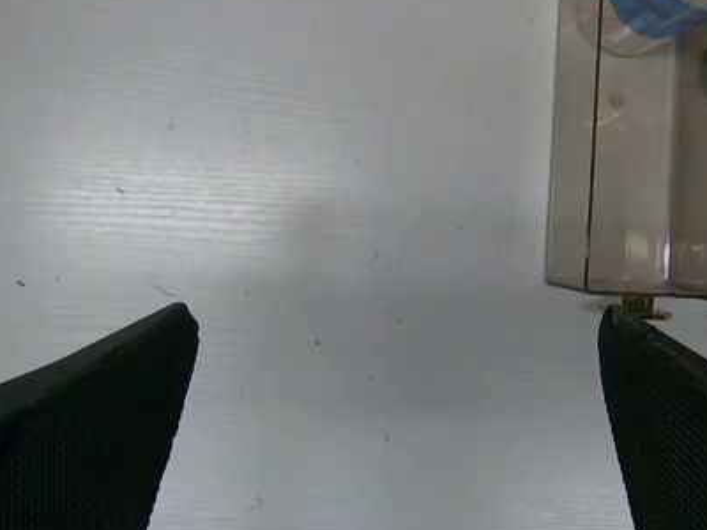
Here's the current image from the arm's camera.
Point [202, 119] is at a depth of 377 millimetres.
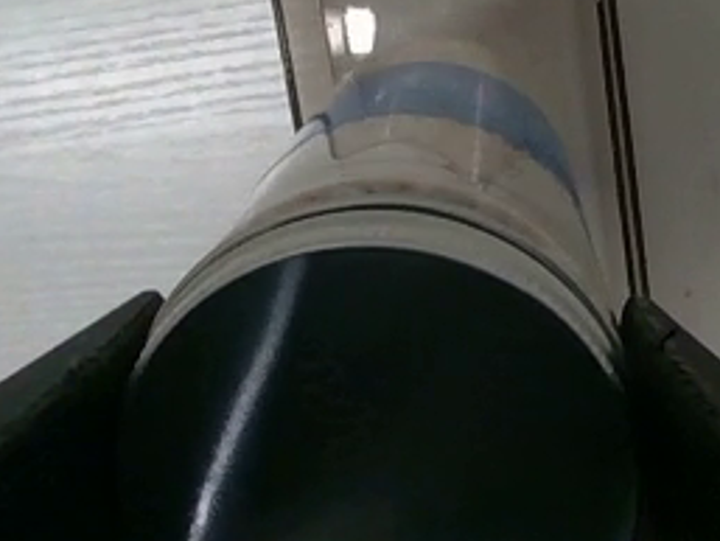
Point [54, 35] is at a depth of 327 millimetres.
